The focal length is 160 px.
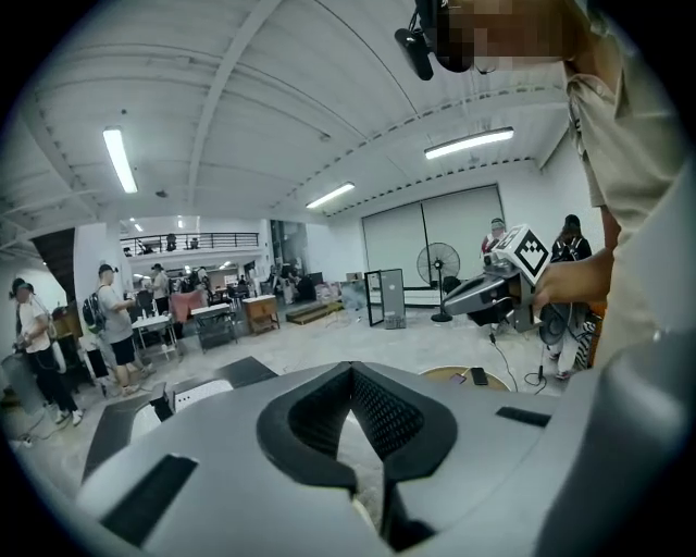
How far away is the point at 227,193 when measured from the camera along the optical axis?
8.024ft

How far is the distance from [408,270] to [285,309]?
3509mm

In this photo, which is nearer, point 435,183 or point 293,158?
point 293,158

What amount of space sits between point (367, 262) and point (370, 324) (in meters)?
2.215

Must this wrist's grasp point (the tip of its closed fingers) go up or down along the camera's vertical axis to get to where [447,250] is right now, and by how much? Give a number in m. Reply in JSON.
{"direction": "up", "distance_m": 0.595}

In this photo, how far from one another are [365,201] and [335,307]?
300.6 centimetres

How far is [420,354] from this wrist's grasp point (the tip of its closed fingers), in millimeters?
2152

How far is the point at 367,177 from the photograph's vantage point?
9.472 ft

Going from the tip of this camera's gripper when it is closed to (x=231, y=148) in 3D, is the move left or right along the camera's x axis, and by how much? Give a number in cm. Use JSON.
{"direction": "left", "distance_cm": 149.9}

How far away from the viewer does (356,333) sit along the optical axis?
2.808m

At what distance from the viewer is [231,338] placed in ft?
9.350

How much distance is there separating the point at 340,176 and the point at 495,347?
358.0cm

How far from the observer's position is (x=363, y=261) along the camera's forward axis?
466.9 centimetres

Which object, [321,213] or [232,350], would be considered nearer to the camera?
[232,350]

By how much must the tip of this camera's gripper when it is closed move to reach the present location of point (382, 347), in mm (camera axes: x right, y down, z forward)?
(451, 894, 2088)

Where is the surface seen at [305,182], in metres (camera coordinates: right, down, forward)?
(-0.846, -1.867, 2.780)

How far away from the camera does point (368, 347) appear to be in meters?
2.262

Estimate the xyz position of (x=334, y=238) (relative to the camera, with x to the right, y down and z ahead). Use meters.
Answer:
(-0.489, -1.338, 5.129)

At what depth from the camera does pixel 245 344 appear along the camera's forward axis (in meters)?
2.667

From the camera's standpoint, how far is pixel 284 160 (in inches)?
79.42

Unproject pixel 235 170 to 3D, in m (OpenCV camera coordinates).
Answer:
(-1.722, -1.667, 1.901)

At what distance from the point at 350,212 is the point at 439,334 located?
387.9 centimetres

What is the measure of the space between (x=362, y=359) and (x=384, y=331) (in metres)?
0.913

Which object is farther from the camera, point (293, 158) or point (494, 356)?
point (293, 158)

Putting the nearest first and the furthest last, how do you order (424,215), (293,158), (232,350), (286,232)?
(293,158) → (232,350) → (424,215) → (286,232)

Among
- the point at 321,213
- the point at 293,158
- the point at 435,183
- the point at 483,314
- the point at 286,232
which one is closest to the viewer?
the point at 483,314

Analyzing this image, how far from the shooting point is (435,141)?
185.4 cm
